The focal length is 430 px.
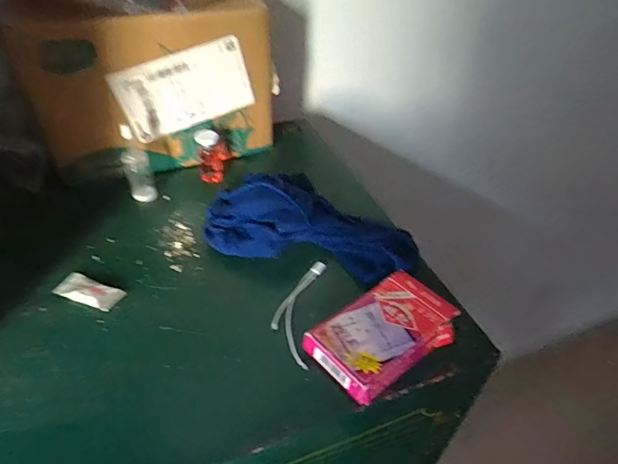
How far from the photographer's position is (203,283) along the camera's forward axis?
368 mm

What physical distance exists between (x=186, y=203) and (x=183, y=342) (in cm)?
17.2

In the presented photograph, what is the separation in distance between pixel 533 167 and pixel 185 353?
0.561 meters

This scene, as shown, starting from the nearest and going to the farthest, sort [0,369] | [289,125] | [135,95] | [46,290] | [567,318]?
[0,369] < [46,290] < [135,95] < [289,125] < [567,318]

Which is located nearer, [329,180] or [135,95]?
[135,95]

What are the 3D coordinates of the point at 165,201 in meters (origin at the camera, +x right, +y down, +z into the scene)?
(-0.150, -0.032, 0.450)

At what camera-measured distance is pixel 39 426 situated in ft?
0.911

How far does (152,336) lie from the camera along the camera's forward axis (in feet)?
1.083

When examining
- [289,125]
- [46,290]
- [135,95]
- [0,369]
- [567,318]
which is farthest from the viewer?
[567,318]

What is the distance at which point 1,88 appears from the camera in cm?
39.5

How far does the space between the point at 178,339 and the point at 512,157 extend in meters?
0.549

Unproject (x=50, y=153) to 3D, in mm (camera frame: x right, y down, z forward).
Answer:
(-260, -79, 432)

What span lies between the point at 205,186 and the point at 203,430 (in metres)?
0.263

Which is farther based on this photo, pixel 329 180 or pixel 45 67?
pixel 329 180

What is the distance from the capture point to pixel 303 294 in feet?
1.183

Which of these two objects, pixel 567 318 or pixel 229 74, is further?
pixel 567 318

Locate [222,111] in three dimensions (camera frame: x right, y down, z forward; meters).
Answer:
(-0.093, -0.130, 0.460)

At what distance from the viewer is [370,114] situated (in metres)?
0.742

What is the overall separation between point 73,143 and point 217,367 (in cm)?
28.0

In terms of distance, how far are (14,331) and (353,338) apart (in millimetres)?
257

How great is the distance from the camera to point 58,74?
388 millimetres

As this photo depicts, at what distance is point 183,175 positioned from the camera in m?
0.480

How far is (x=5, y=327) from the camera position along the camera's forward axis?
32.9 centimetres
